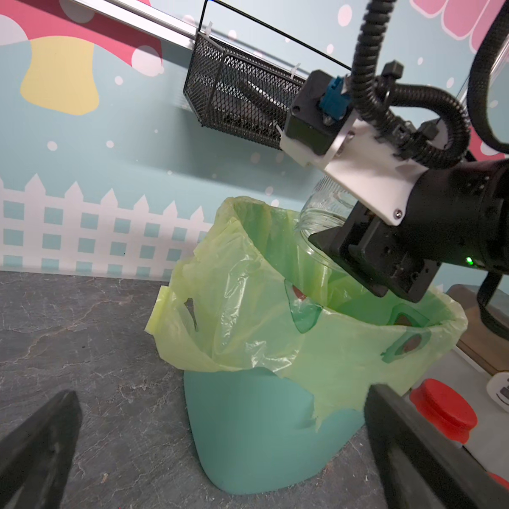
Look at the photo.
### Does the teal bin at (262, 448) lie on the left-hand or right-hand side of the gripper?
For the teal bin at (262, 448), it's right.

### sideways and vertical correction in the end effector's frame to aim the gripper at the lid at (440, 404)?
The in-plane displacement from the gripper axis to the lid at (440, 404) amounts to 11.2 in to the right and 9.7 in down.

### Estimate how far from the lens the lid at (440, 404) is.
It's roughly 14.4 in from the lens.

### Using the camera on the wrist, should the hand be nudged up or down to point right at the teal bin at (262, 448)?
That's a move down.

